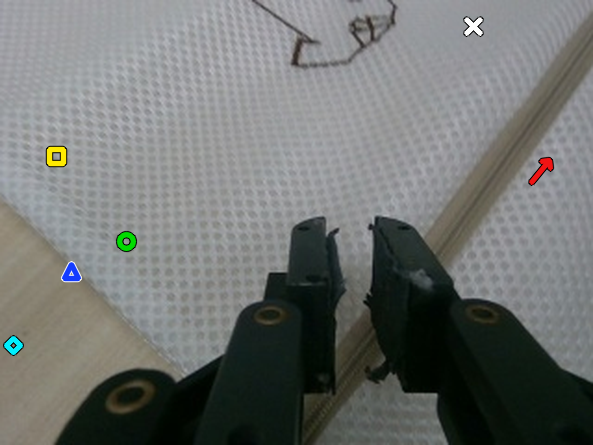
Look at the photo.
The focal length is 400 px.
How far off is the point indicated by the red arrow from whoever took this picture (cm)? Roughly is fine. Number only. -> 14
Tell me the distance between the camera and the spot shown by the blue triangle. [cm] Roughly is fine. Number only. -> 13
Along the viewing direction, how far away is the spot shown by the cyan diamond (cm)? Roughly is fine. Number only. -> 12
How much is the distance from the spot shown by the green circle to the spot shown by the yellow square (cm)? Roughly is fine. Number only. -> 4
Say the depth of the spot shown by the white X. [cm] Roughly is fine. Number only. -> 18
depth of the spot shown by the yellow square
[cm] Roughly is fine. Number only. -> 15
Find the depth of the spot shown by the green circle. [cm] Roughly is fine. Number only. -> 14
